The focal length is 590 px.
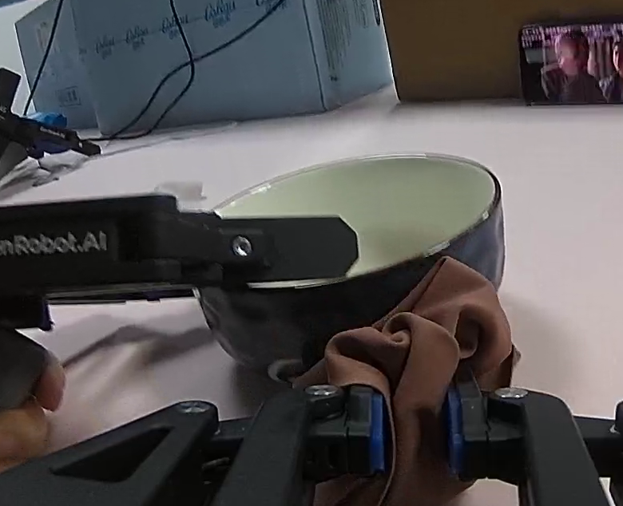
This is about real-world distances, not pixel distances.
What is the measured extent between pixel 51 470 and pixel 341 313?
8.9 centimetres

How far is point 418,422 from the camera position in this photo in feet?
0.37

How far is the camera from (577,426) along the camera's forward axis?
88 mm

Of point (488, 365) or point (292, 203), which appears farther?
point (292, 203)

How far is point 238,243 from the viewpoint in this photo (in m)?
0.16

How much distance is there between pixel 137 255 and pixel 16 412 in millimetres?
91

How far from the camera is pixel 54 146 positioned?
767 mm

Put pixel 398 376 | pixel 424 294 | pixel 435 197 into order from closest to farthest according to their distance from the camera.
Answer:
1. pixel 398 376
2. pixel 424 294
3. pixel 435 197

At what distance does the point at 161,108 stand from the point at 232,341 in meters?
0.73

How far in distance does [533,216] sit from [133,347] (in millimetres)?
214

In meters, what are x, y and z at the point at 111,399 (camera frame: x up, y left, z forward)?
(-0.060, 0.084, 0.234)

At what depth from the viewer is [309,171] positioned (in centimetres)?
24.8

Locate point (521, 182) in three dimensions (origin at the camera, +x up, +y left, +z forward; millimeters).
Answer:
(44, -130, 353)

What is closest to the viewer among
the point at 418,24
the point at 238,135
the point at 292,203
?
the point at 292,203

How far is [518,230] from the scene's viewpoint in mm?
293

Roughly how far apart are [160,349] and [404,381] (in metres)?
0.17

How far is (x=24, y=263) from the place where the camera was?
130 mm

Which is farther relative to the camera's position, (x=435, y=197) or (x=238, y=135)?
(x=238, y=135)

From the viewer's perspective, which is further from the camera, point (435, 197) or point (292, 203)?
point (292, 203)

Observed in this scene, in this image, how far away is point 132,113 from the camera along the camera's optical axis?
0.89 metres

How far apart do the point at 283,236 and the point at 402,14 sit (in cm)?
49.7

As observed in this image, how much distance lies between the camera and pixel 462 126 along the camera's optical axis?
50.4cm

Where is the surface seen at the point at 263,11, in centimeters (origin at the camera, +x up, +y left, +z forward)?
(28.1, 6.4, 66.4)
